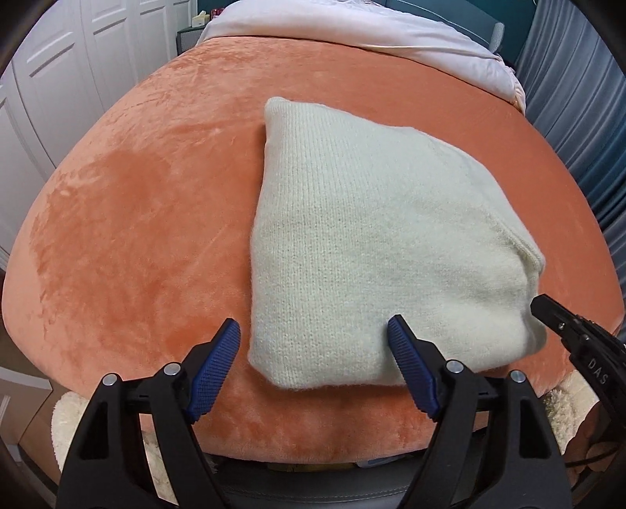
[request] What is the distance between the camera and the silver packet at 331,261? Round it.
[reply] silver packet not found
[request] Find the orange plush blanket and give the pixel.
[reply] 137,235
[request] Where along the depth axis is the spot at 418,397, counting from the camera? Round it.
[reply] 7 centimeters
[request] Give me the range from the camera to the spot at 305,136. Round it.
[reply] 16 centimeters
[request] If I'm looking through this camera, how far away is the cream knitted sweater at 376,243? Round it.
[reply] 13 centimeters
